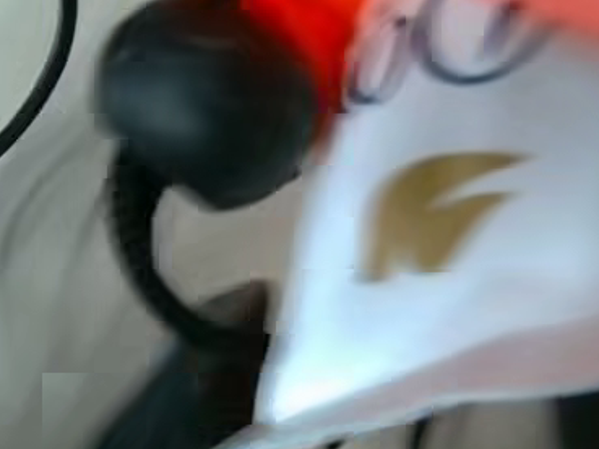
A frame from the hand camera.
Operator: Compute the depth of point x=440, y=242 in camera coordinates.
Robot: 7.2 cm.
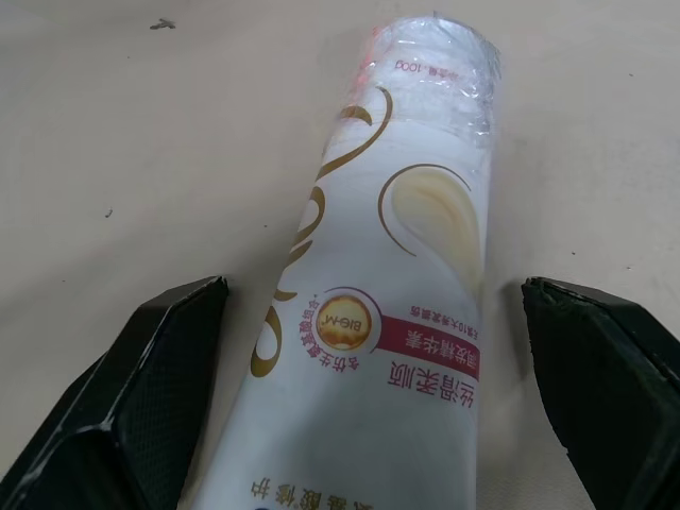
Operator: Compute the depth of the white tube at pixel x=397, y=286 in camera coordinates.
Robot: 7.8 cm.
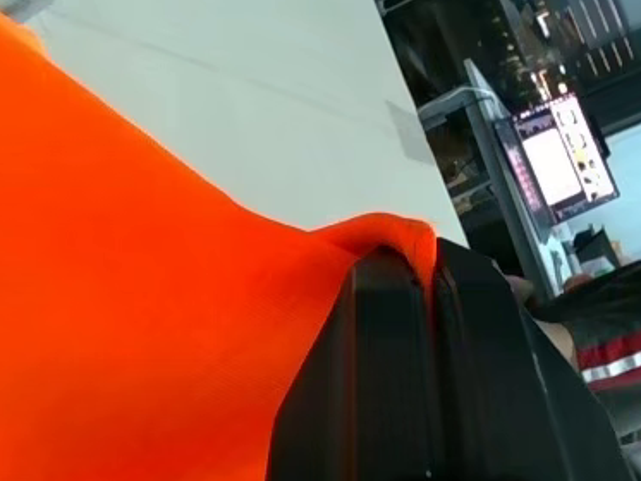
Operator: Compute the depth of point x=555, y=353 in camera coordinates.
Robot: 7.0 cm.
